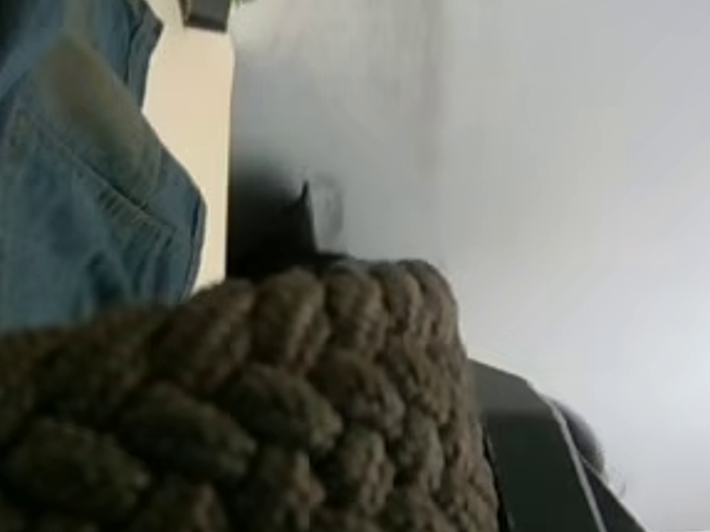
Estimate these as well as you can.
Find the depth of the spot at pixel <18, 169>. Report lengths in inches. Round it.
About 15 in from the camera.

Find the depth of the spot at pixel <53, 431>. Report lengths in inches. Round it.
About 2 in from the camera.

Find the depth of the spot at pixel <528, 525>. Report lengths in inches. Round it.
About 3 in from the camera.

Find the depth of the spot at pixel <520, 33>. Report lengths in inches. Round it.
About 40 in from the camera.

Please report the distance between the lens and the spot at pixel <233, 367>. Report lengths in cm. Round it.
It's about 6 cm away.

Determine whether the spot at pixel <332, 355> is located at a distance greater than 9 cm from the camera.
No.

